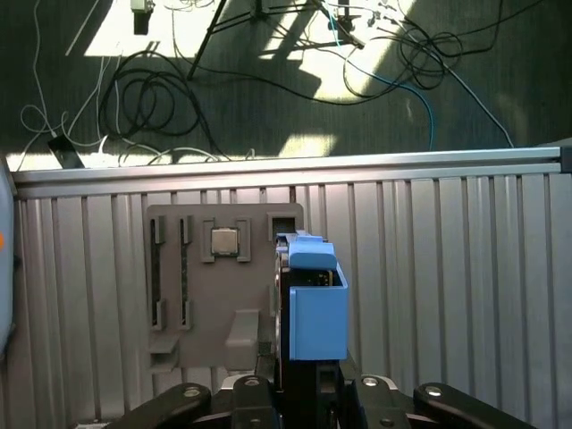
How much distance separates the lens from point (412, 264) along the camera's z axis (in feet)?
1.60

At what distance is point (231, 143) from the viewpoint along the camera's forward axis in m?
1.30

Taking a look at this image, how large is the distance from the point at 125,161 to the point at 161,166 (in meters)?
0.94

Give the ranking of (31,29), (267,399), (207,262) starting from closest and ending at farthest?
(267,399), (207,262), (31,29)

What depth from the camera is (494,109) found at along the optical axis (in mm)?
1339

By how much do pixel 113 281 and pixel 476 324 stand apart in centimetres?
50.4

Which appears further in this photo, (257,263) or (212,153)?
(212,153)

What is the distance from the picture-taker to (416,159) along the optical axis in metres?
0.48

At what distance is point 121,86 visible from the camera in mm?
1294

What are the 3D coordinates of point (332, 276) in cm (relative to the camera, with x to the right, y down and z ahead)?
(1.6, 2.0, 12.1)

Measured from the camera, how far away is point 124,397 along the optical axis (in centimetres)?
47.5

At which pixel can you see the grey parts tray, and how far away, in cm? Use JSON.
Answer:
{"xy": [180, 269], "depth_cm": 44.7}

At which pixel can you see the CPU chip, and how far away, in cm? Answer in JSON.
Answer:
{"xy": [224, 242], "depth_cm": 45.7}

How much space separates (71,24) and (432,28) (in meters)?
1.34

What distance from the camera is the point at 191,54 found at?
4.246ft

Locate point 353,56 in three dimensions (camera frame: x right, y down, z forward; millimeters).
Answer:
(252, -609, 1316)

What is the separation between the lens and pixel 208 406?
10.1 centimetres

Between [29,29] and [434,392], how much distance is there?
1715mm
